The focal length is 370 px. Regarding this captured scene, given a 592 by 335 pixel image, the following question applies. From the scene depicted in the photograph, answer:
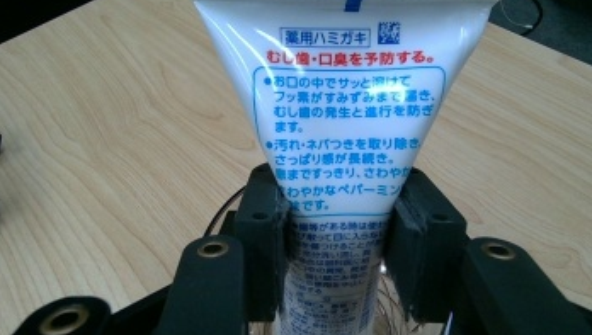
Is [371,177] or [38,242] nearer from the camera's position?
[371,177]

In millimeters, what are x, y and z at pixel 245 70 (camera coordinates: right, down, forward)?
(-11, -21, 79)

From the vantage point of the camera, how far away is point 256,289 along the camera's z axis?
79 mm

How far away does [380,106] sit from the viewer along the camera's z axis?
79 millimetres

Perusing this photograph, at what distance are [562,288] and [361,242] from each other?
17.0 centimetres

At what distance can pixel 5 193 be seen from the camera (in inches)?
10.40

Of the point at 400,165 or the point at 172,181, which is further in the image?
the point at 172,181

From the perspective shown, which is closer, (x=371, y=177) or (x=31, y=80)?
(x=371, y=177)

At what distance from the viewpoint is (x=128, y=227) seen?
0.779 feet

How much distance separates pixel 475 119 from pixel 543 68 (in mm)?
83

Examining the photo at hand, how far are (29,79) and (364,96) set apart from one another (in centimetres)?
37.1

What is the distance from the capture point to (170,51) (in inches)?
13.50

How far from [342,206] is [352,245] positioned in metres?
0.010

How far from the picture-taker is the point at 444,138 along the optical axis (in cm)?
25.7

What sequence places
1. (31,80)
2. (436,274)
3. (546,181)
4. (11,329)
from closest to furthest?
(436,274) → (11,329) → (546,181) → (31,80)

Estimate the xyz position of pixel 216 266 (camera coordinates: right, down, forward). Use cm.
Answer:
(-1.5, 1.8, 6.8)

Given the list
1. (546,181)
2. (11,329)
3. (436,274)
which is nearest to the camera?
(436,274)

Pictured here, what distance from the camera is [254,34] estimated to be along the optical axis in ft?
0.254

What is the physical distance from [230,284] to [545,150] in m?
0.256

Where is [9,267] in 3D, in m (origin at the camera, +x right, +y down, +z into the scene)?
(-0.178, 0.062, 0.229)

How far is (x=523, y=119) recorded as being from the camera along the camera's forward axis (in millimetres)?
261

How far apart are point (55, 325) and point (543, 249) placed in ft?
0.762

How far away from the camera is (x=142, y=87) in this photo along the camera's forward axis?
1.041 ft
